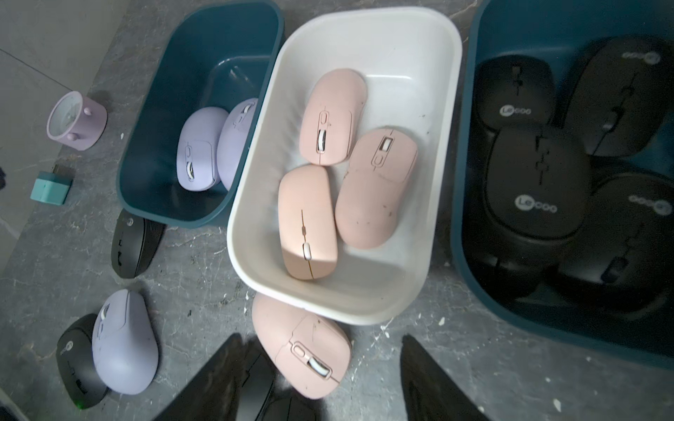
Q: distance between point (288, 165) and the loose pink mouse @ (302, 347)? ~0.165 m
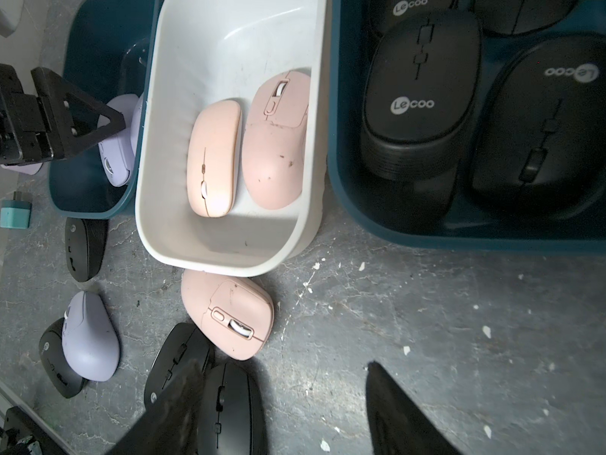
Q: distance between point (447, 429) and the black mouse @ (235, 409)? ~0.156 m
